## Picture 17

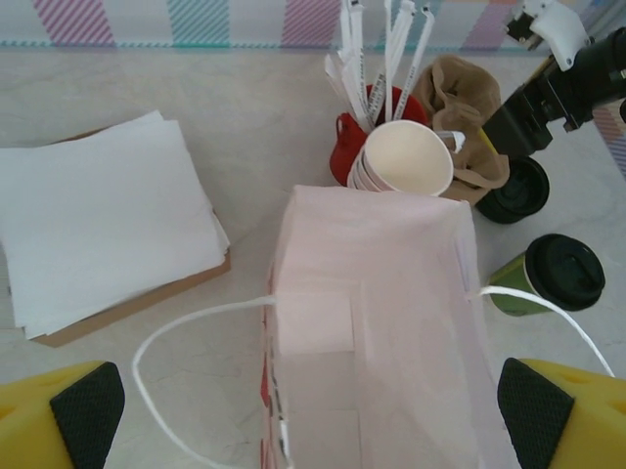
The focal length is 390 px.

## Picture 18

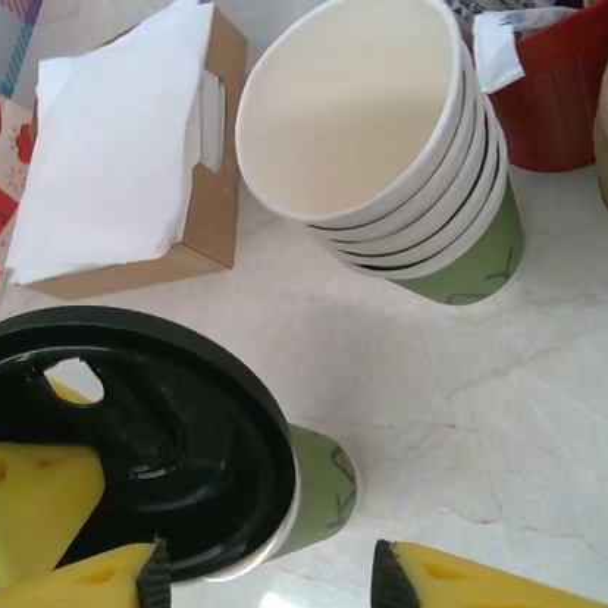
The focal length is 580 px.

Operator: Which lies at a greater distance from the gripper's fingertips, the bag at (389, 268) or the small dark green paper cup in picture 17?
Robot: the small dark green paper cup
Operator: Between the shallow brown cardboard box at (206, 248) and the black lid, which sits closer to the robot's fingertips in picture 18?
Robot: the black lid
